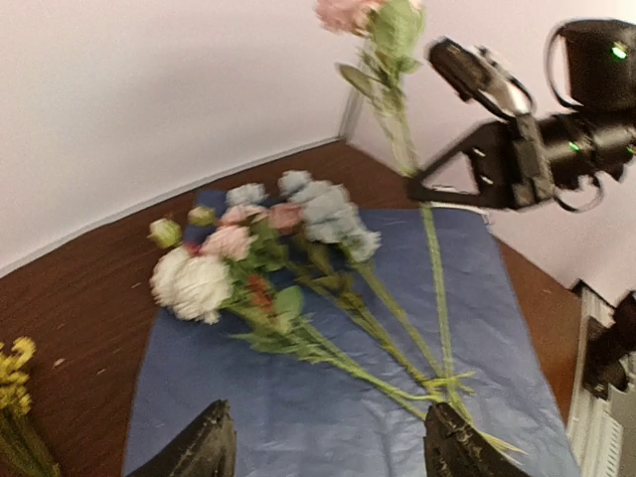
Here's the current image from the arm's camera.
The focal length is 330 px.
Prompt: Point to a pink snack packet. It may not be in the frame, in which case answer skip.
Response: skip

